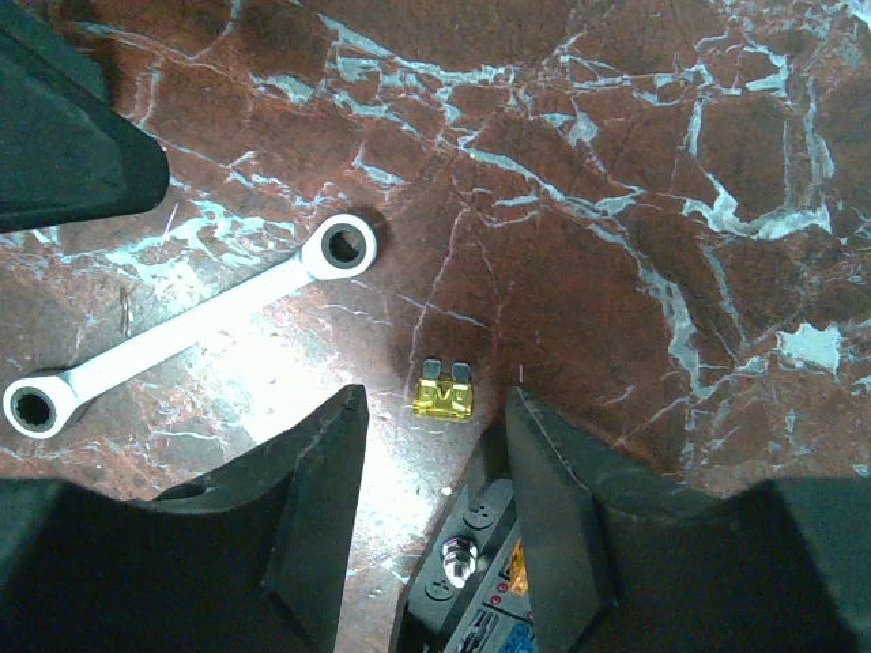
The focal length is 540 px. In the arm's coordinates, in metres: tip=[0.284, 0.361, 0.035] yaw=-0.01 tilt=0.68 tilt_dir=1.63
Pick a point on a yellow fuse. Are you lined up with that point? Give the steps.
Yellow fuse: at (442, 395)
Spot straight below the gripper: (425, 374)
Error right in the picture ≈ 0.006 m
Error up in the picture ≈ -0.006 m
Picture right, in the arm's axes = (cos(yaw), sin(yaw)) = (cos(-0.01), sin(-0.01)) = (1.000, -0.010)
Picture up, in the arm's axes = (-sin(yaw), cos(yaw)) = (0.010, 1.000)
Move = error right · picture right + error up · picture up = 0.006 · (1.000, -0.010) + (-0.006) · (0.010, 1.000) = (0.006, -0.006) m
Target = tip + move = (0.284, 0.361) + (0.006, -0.006) = (0.290, 0.355) m
Length of the move = √(0.006² + (-0.006)²) = 0.008 m
Lined up (within 0.02 m)? 0.008 < 0.02, so yes
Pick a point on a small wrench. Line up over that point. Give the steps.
Small wrench: at (41, 404)
Spot straight below the gripper: (425, 374)
Error right in the picture ≈ -0.130 m
Error up in the picture ≈ -0.012 m
Picture right, in the arm's axes = (cos(yaw), sin(yaw)) = (cos(-0.01), sin(-0.01)) = (1.000, -0.010)
Picture up, in the arm's axes = (-sin(yaw), cos(yaw)) = (0.010, 1.000)
Move = error right · picture right + error up · picture up = -0.130 · (1.000, -0.010) + (-0.012) · (0.010, 1.000) = (-0.130, -0.011) m
Target = tip + move = (0.284, 0.361) + (-0.130, -0.011) = (0.154, 0.350) m
Length of the move = √((-0.130)² + (-0.011)²) = 0.130 m
Already lined up (within 0.02 m)? 0.130 ≥ 0.02, so no
